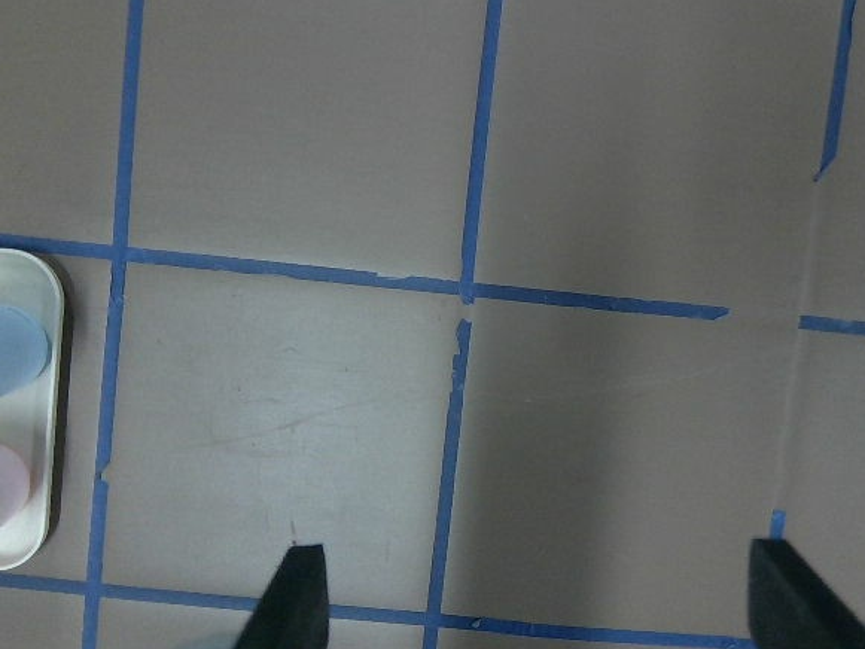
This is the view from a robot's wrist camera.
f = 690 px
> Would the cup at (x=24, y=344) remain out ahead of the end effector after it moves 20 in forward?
no
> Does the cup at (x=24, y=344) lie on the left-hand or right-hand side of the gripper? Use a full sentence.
Relative to my fingers, the cup at (x=24, y=344) is on my left.
